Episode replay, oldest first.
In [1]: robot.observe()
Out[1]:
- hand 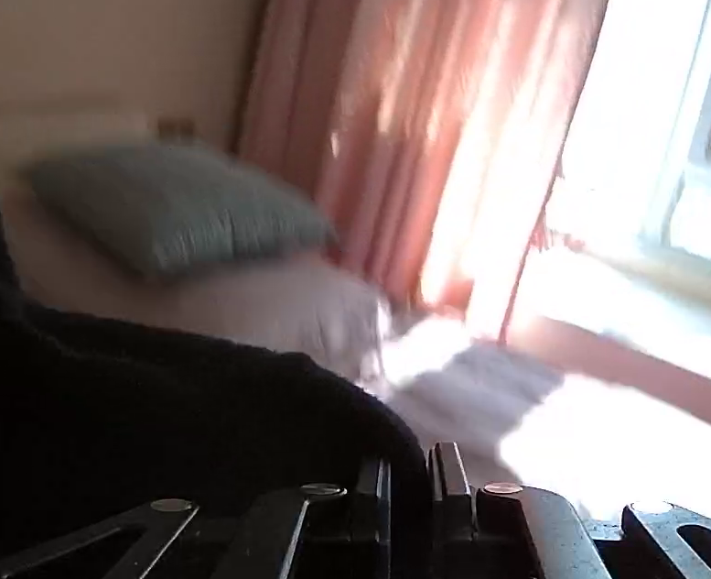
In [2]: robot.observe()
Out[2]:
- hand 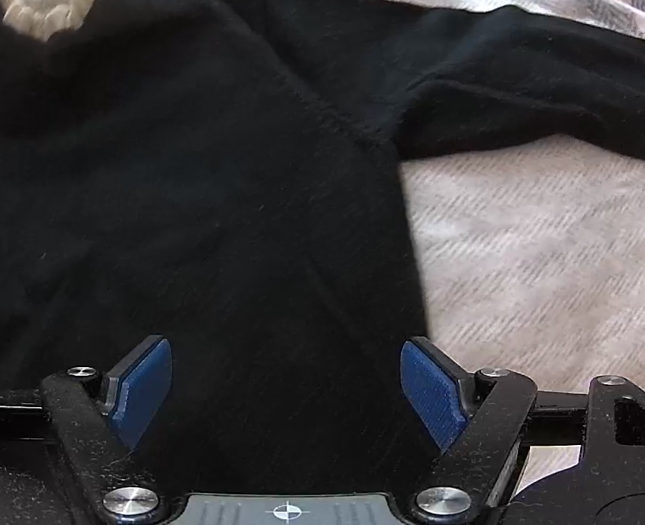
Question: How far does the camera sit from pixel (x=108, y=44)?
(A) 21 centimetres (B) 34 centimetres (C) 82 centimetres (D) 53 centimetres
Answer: (B)

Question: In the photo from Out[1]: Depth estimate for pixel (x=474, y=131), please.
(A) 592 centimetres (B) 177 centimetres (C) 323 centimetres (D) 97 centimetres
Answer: (B)

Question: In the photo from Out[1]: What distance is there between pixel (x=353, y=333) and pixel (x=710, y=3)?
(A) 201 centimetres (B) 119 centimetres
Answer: (A)

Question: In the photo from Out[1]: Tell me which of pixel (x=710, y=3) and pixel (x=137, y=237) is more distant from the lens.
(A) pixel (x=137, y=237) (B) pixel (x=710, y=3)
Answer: (B)

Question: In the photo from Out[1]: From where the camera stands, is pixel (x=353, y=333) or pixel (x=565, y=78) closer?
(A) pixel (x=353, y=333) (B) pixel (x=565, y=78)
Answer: (A)

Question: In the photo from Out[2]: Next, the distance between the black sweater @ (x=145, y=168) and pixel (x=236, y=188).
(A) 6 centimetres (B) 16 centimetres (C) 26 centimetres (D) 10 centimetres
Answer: (A)

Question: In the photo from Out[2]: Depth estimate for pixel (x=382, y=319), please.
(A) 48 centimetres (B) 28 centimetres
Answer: (B)

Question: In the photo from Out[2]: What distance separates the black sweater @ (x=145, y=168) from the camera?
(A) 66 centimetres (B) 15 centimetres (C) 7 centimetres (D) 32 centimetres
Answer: (D)

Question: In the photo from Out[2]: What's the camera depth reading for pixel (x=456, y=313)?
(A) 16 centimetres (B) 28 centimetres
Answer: (B)

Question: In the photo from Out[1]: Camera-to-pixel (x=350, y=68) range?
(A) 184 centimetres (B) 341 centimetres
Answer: (A)

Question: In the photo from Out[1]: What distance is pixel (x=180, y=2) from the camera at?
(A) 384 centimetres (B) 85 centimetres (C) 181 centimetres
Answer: (C)

